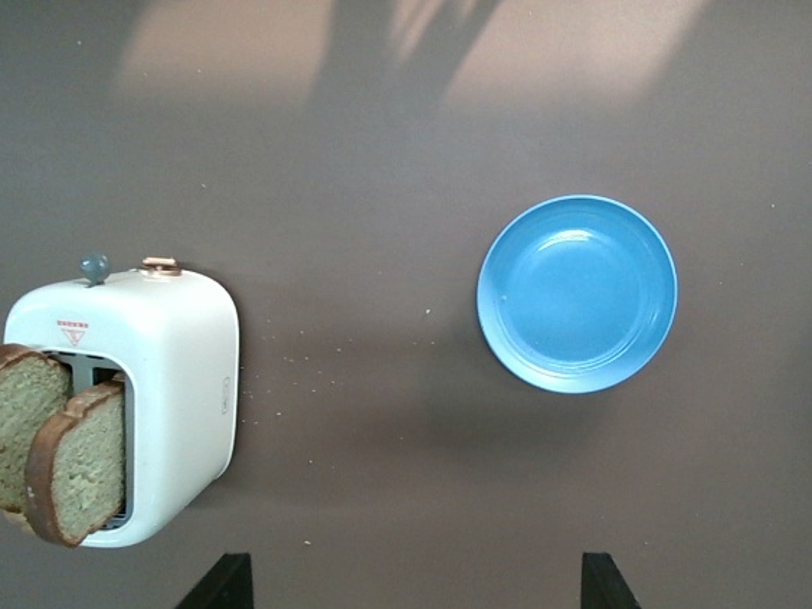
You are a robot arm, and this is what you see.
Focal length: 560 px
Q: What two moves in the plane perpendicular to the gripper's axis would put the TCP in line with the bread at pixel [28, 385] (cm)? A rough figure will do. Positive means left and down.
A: 30, -2
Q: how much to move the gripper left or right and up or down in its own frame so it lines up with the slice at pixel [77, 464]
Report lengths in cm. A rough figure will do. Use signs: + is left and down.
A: 26, 4
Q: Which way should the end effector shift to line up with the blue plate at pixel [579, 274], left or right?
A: right
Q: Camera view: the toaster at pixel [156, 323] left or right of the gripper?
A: left
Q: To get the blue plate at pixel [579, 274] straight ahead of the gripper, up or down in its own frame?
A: up
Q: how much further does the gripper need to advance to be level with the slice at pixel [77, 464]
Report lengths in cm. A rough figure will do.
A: 23
